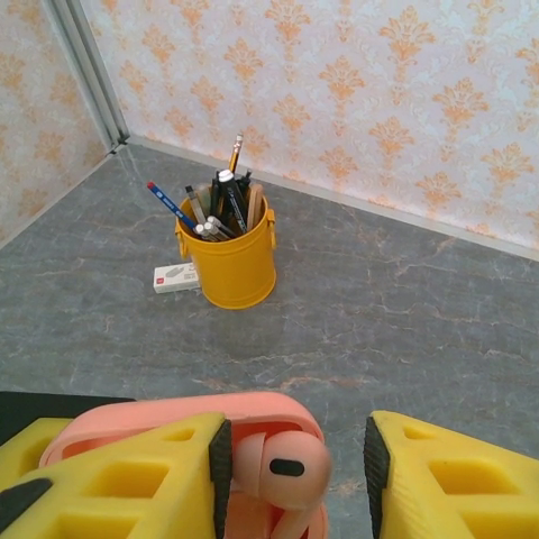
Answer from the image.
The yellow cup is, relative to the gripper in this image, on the left.
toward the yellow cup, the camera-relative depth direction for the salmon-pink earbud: farther
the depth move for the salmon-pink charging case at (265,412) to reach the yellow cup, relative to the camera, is farther
